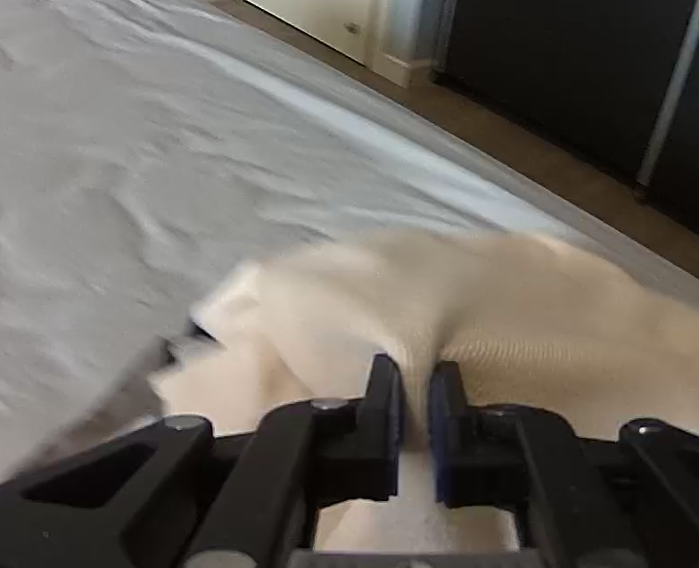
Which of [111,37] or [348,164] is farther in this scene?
[111,37]

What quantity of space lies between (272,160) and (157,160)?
0.104 m

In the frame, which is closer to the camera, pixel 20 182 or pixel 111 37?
pixel 20 182

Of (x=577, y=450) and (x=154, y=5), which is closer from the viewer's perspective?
(x=577, y=450)

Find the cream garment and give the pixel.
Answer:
(519,319)

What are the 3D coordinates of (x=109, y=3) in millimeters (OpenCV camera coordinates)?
(-366, -402, 882)

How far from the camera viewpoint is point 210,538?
0.066m

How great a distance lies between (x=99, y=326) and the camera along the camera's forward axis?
415mm

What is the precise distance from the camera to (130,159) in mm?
566

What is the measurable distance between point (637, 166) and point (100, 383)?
1354mm

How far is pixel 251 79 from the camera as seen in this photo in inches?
28.05

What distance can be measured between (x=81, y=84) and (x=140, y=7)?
0.270 metres

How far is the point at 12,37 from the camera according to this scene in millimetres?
761

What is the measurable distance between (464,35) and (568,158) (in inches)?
17.54

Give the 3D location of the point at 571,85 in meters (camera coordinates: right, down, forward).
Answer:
(0.524, -0.469, 1.473)

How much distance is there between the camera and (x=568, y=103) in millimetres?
1504

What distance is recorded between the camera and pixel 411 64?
1785 mm

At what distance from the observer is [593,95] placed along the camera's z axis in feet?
4.715
